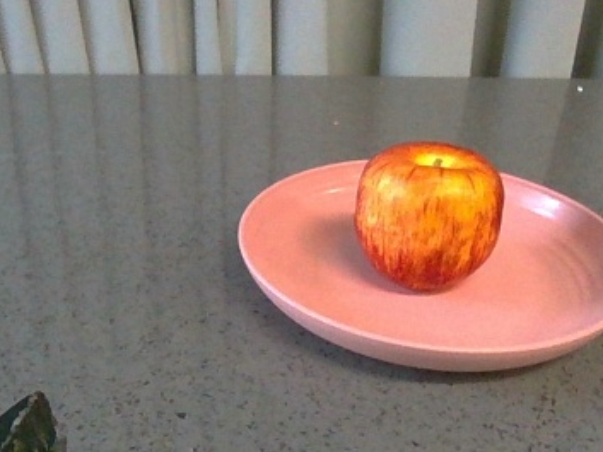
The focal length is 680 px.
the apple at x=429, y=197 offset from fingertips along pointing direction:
198 millimetres
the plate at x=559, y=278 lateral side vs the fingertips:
right
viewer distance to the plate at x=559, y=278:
346 millimetres
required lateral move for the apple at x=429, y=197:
right
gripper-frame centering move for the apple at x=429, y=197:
right by 63 millimetres, down by 58 millimetres
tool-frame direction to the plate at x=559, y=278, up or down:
down
